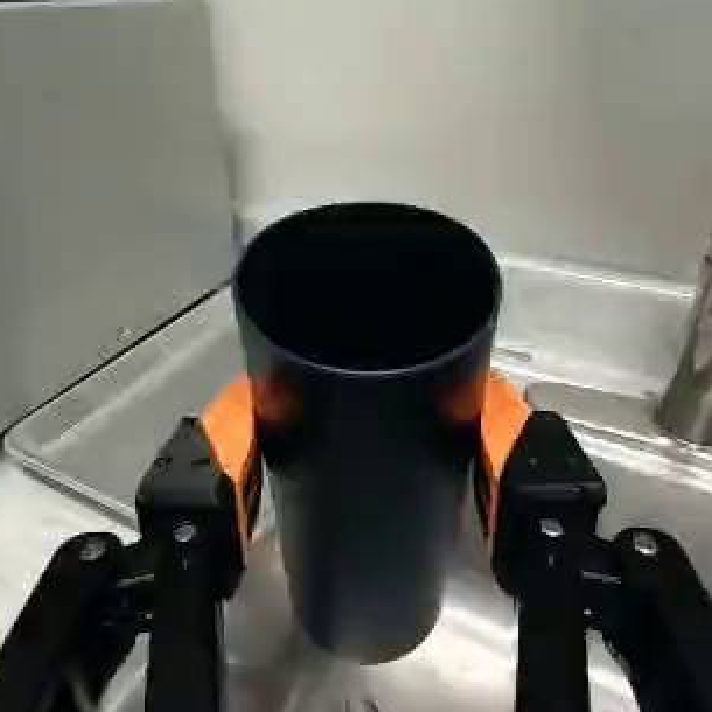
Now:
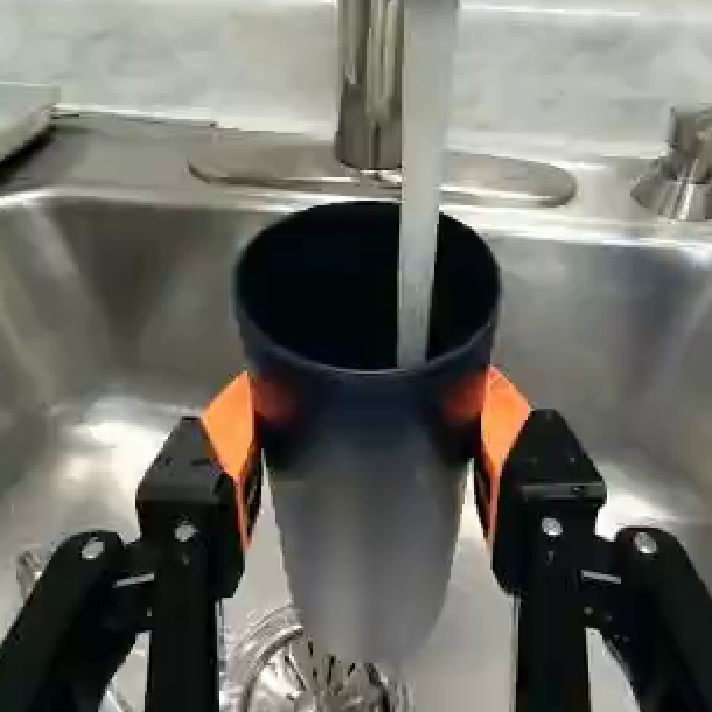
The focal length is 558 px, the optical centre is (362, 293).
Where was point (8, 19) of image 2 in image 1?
hidden
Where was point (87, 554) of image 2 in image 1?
on the gripper
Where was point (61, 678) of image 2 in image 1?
on the gripper
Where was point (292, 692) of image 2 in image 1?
out of view
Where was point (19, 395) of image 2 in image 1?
hidden
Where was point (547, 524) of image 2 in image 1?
on the gripper
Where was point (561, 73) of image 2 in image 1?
out of view
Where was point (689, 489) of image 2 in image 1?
out of view
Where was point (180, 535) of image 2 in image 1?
on the gripper
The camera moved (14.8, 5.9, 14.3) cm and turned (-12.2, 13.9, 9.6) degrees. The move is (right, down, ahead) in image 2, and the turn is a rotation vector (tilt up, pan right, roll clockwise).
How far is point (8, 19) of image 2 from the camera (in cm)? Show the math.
In image 1: hidden, so can't triangulate
Estimated depth ≈ 43.7 cm
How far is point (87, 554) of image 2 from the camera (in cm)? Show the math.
In image 1: it moves with the camera, so can't triangulate
Estimated depth ≈ 11.9 cm
